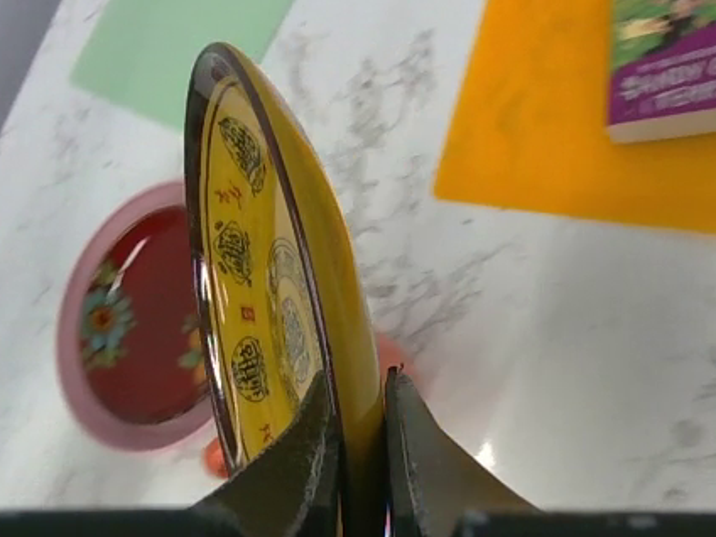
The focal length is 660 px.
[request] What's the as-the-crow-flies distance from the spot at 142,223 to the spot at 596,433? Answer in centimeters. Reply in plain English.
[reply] A straight line from the spot at 142,223 to the spot at 596,433 would be 35.7 centimeters long.
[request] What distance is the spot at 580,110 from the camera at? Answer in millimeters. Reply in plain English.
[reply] From where the picture was taken, the spot at 580,110 is about 392 millimeters away.
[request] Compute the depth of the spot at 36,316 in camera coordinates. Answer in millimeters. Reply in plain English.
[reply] From the viewpoint of this photo, the spot at 36,316 is 570 millimeters away.
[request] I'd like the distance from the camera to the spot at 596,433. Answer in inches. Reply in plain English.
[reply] The range from the camera to the spot at 596,433 is 13.3 inches.
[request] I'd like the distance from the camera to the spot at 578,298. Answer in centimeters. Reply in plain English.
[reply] In this image, the depth of the spot at 578,298 is roughly 36.1 centimeters.
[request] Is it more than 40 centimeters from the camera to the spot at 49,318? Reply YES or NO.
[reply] YES.
